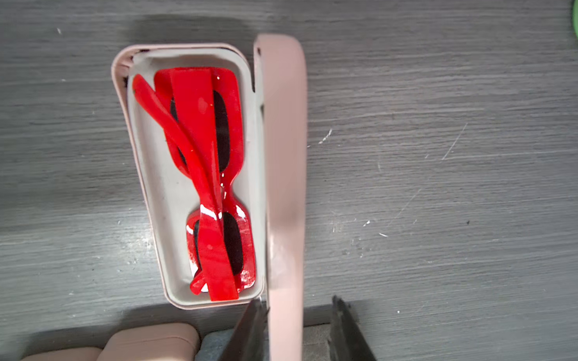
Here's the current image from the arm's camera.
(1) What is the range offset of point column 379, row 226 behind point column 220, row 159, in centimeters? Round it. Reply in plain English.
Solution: Point column 379, row 226 sits deeper in the scene than point column 220, row 159, by 5 centimeters.
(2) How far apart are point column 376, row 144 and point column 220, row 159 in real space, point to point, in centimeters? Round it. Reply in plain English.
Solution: A straight line from point column 376, row 144 to point column 220, row 159 would be 10 centimeters long.
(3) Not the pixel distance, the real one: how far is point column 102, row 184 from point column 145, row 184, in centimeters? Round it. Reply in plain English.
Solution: The direct distance between point column 102, row 184 and point column 145, row 184 works out to 4 centimeters.
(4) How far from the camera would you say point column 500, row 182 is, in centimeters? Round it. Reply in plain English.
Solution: The picture puts point column 500, row 182 at a depth of 19 centimeters.
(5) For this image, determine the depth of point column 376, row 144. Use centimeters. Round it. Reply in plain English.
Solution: The scene depth at point column 376, row 144 is 17 centimeters.
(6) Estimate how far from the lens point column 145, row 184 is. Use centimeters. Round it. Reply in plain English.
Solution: In this image, the depth of point column 145, row 184 is roughly 16 centimeters.
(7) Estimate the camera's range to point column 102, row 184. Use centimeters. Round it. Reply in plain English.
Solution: From the lens, point column 102, row 184 is about 18 centimeters away.
